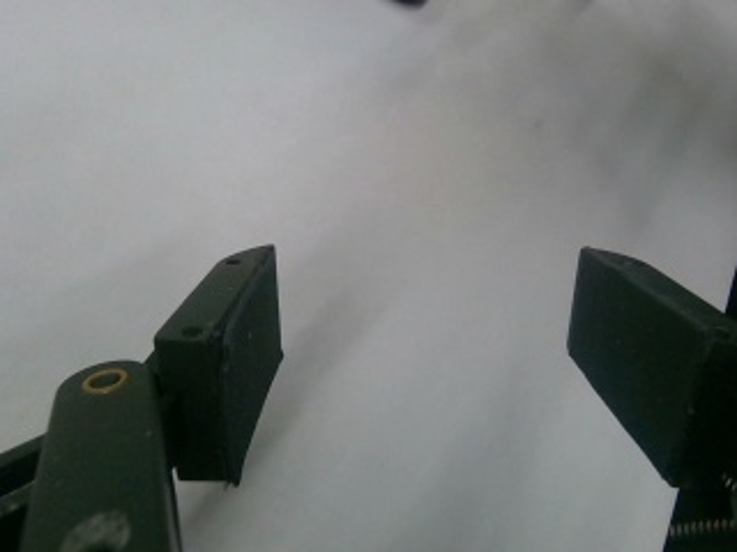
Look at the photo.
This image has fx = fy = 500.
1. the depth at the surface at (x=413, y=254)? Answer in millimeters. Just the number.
173
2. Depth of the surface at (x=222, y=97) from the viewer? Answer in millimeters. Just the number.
173
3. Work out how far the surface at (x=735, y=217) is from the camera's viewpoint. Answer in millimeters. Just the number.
245
